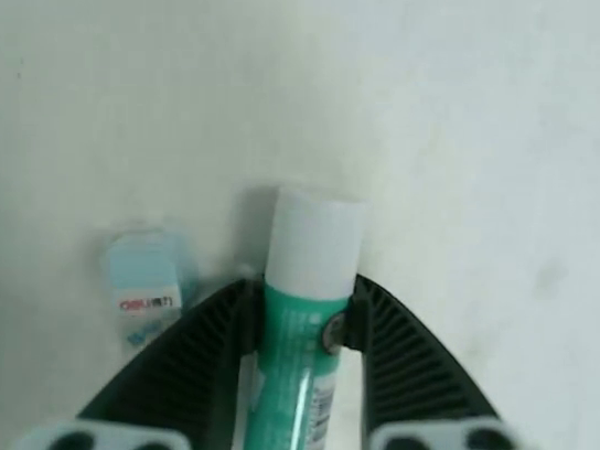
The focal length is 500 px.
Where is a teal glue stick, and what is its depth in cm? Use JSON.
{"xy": [308, 276], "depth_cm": 12.0}
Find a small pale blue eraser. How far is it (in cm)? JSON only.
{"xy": [147, 285], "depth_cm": 13.0}
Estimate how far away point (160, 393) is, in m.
0.089
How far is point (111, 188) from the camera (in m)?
0.133
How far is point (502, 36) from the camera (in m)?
0.128
